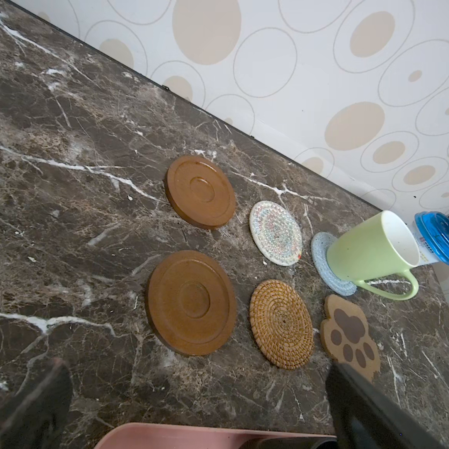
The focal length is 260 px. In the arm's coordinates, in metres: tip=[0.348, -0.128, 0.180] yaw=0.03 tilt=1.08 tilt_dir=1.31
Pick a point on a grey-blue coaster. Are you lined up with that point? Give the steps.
Grey-blue coaster: pixel (322, 238)
Going straight down, the gripper lands at: (102, 394)
Offset right in the image ~ 0.336 m
Offset up in the image ~ 0.224 m
Image right, in the arm's axes = (cos(yaw), sin(yaw)) = (cos(0.03), sin(0.03)) = (1.000, 0.030)
Image up, in the arm's axes = (-sin(yaw), cos(yaw)) = (-0.030, 1.000)
Move = offset right * image right + offset up * image up = 0.336 * (1.000, 0.030) + 0.224 * (-0.030, 1.000) = (0.329, 0.234) m
Target = tip + move = (0.348, -0.128) + (0.329, 0.234) = (0.677, 0.106) m
Distance to move = sqrt(0.329**2 + 0.234**2) = 0.404 m
Lined up (within 0.02 m)? 0.404 >= 0.02, so no
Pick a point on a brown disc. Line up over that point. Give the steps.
Brown disc: pixel (191, 300)
Going straight down, the gripper lands at: (102, 394)
Offset right in the image ~ 0.080 m
Offset up in the image ~ 0.086 m
Image right, in the arm's axes = (cos(yaw), sin(yaw)) = (cos(0.03), sin(0.03)) = (1.000, 0.030)
Image up, in the arm's axes = (-sin(yaw), cos(yaw)) = (-0.030, 1.000)
Move = offset right * image right + offset up * image up = 0.080 * (1.000, 0.030) + 0.086 * (-0.030, 1.000) = (0.077, 0.088) m
Target = tip + move = (0.348, -0.128) + (0.077, 0.088) = (0.425, -0.040) m
Distance to move = sqrt(0.077**2 + 0.088**2) = 0.117 m
Lined up before the move (within 0.02 m)? 0.117 >= 0.02, so no
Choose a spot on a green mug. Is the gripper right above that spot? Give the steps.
Green mug: pixel (376, 250)
Going straight down, the gripper lands at: (102, 394)
Offset right in the image ~ 0.323 m
Offset up in the image ~ 0.161 m
Image right, in the arm's axes = (cos(yaw), sin(yaw)) = (cos(0.03), sin(0.03)) = (1.000, 0.030)
Image up, in the arm's axes = (-sin(yaw), cos(yaw)) = (-0.030, 1.000)
Move = offset right * image right + offset up * image up = 0.323 * (1.000, 0.030) + 0.161 * (-0.030, 1.000) = (0.318, 0.171) m
Target = tip + move = (0.348, -0.128) + (0.318, 0.171) = (0.666, 0.043) m
Distance to move = sqrt(0.318**2 + 0.171**2) = 0.361 m
Lined up (within 0.02 m)? 0.361 >= 0.02, so no
